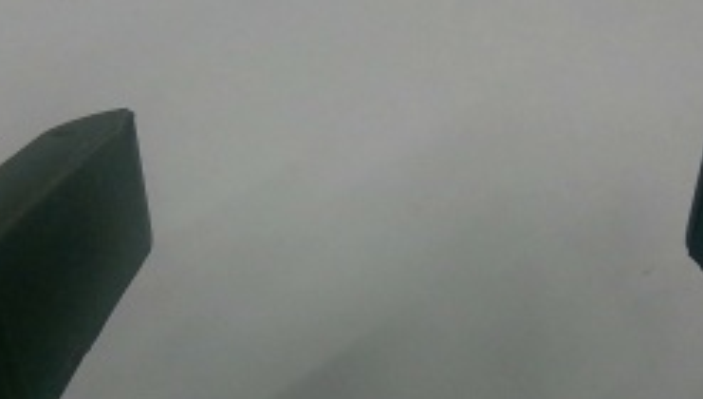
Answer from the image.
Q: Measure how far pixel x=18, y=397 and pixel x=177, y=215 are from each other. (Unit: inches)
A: 3.2 inches
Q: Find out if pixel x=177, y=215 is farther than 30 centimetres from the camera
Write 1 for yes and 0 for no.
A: 0
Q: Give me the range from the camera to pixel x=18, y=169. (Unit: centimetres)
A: 7.8 centimetres
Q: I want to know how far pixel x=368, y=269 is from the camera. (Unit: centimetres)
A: 13.5 centimetres
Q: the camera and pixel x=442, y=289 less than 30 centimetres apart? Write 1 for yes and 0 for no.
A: 1
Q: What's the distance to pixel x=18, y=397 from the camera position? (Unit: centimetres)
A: 6.9 centimetres
